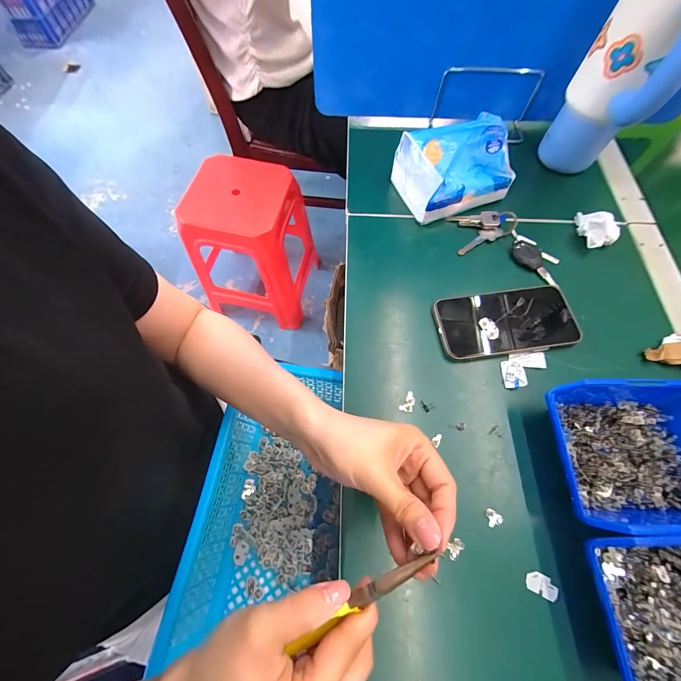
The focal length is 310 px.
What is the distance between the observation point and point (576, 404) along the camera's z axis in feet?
1.03

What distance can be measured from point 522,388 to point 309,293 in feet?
3.24

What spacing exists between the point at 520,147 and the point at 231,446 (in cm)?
63.9

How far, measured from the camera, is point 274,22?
0.77 metres

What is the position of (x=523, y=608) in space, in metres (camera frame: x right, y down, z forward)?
(0.175, 0.257, 0.296)

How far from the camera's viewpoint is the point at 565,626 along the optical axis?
0.28 meters

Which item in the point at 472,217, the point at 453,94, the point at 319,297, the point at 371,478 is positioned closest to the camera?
the point at 371,478

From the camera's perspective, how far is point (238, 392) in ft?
0.98

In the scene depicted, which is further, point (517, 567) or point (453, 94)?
point (453, 94)

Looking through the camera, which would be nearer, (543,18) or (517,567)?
(517,567)

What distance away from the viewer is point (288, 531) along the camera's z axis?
394mm

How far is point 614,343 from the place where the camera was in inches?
14.70

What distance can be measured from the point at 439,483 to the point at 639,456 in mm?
239

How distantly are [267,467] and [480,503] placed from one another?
0.27 meters

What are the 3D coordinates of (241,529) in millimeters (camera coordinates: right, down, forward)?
(-128, 244, 398)

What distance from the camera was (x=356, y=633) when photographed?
0.18m

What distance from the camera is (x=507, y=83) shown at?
471mm

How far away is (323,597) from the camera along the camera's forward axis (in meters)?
0.18

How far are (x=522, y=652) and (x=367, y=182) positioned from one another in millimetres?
669

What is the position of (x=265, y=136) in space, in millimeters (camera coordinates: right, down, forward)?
(-227, -616, 934)

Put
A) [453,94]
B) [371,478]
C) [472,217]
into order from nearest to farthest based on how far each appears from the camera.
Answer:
1. [371,478]
2. [472,217]
3. [453,94]

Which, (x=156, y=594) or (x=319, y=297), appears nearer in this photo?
(x=156, y=594)

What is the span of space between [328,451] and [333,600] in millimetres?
84
